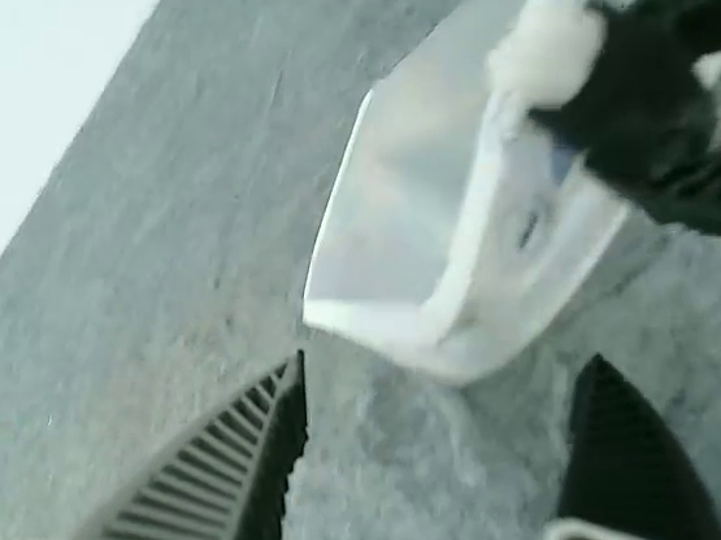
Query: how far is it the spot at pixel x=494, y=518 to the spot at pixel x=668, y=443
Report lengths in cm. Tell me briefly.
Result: Best guess: 17 cm.
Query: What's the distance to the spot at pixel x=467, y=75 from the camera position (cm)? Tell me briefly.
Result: 29 cm.
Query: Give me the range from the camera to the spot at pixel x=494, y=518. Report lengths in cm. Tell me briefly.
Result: Approximately 24 cm.
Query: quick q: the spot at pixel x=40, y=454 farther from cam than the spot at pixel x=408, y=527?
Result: Yes
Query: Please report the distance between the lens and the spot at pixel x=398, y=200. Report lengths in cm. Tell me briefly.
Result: Depth: 29 cm.
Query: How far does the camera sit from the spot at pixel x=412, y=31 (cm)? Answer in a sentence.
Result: It's about 31 cm away.
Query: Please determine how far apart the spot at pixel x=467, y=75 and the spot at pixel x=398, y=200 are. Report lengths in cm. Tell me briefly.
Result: About 7 cm apart.
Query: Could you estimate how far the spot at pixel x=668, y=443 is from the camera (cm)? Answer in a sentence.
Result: The camera is 9 cm from the spot at pixel x=668, y=443.
